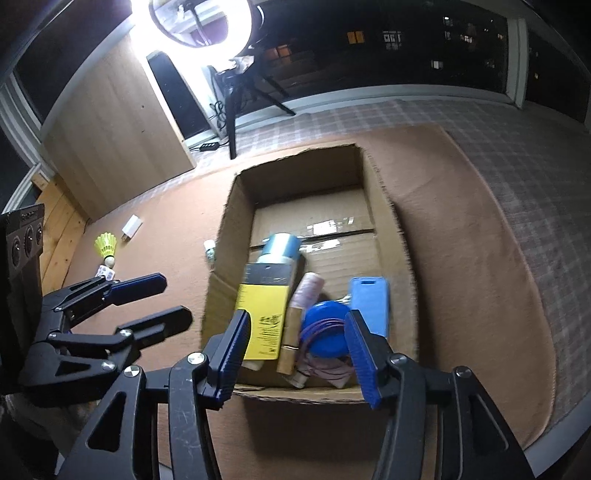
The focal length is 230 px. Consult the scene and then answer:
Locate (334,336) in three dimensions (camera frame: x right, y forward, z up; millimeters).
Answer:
(31, 176, -65)

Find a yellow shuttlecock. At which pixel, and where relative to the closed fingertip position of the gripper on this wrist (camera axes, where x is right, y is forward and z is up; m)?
[106,246], offset (-0.439, 0.261, 0.060)

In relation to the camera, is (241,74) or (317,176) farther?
(241,74)

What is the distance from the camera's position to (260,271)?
0.226 m

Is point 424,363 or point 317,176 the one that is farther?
point 317,176

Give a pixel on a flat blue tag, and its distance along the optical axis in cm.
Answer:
(369, 302), 20.3 cm

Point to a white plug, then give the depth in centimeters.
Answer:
(132, 228), 41.4 centimeters

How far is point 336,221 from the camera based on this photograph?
269 millimetres

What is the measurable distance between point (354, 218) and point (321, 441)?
0.803 feet

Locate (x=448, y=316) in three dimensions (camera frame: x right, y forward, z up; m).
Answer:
(0.149, 0.183, -0.059)

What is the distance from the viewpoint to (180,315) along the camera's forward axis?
132 millimetres

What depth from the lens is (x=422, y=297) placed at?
0.661 feet

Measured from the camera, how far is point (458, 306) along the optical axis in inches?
7.21

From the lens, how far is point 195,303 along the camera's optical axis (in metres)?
0.278

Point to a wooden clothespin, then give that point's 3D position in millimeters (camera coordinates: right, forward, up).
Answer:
(290, 338), at (-5, 182, -68)

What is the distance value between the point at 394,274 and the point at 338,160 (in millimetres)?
161

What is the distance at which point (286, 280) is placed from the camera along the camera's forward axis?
0.216 meters

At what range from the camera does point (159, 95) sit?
0.336m

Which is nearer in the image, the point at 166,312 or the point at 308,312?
the point at 166,312

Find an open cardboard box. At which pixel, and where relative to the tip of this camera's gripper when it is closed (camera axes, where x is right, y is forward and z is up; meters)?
(373, 206), offset (0.086, 0.116, 0.093)

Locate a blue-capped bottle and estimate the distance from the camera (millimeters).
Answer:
[282, 247], 241 millimeters

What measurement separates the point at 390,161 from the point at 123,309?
519 mm

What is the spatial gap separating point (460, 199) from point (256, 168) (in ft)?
0.903
